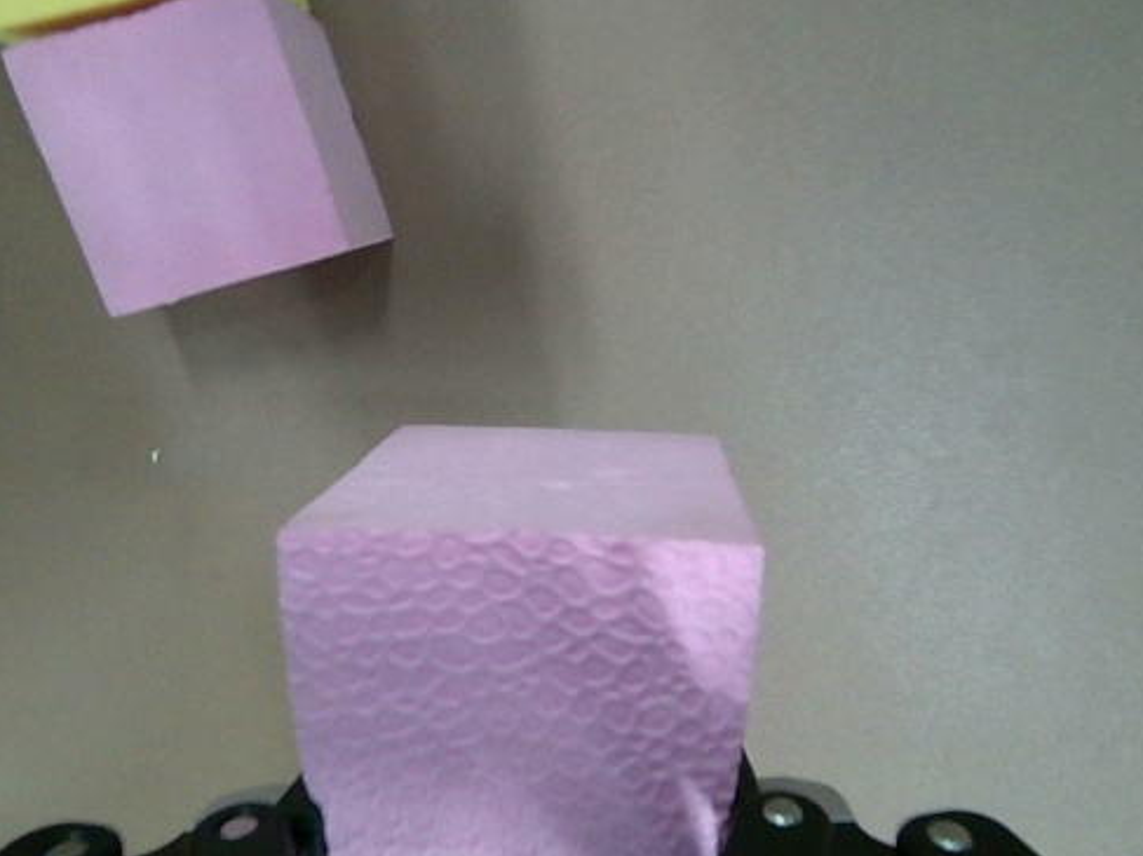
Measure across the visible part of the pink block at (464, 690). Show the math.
Physical span ≈ 5.7 cm
Edge pixels: (292, 690), (747, 690)
Span in the image = 747 - 292 = 455 px
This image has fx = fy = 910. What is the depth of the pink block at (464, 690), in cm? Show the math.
Distance from the camera = focal length · physical span / span in the image = 910 · 5.7 / 455 = 11.4 cm
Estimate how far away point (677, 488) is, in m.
0.137
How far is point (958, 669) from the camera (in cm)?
29.1
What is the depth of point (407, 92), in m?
0.253
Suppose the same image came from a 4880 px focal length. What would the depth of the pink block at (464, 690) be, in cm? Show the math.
Distance from the camera = focal length · physical span / span in the image = 4880 · 5.7 / 455 = 61.1 cm
